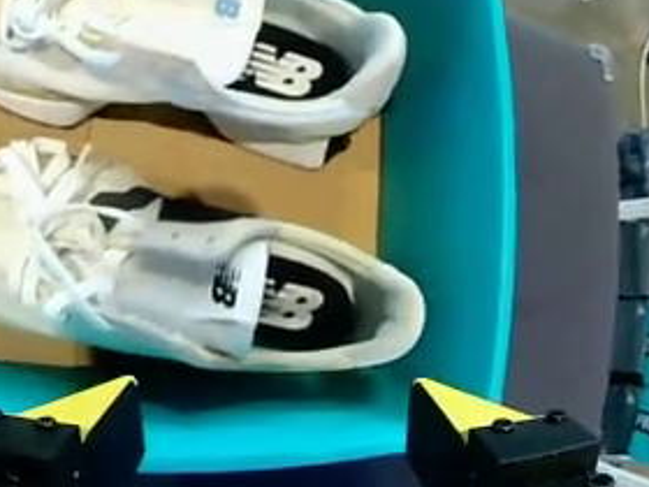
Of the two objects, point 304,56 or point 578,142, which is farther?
point 578,142

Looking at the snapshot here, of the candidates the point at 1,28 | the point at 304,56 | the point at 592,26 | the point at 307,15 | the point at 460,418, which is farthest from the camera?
the point at 592,26

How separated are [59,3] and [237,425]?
0.745 feet

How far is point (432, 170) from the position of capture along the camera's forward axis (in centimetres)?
29.8

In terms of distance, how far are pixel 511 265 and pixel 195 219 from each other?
15.8 cm

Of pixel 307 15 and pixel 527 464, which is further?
pixel 307 15

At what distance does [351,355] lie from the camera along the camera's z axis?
0.768 feet

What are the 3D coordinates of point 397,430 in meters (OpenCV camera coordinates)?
(0.037, 0.092, 0.226)

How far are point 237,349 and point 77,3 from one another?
18.5 cm

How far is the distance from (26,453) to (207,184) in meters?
0.264

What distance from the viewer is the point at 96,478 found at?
75 millimetres

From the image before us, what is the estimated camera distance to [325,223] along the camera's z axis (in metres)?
0.344

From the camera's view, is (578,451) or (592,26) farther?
(592,26)

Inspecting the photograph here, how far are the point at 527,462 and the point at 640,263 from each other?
54.95 inches

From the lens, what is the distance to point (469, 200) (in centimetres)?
26.3

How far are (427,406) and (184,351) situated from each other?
0.128 m

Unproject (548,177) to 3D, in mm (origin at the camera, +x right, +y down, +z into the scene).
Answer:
(221, -61, 441)

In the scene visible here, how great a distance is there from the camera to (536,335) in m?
0.431

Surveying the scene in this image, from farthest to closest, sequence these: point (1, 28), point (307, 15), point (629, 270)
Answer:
point (629, 270), point (307, 15), point (1, 28)

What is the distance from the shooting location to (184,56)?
8.08 inches

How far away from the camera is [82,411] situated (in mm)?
84

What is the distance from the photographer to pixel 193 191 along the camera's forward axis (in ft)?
1.020

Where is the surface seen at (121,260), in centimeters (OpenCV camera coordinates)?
(-8.8, 0.9, 20.0)
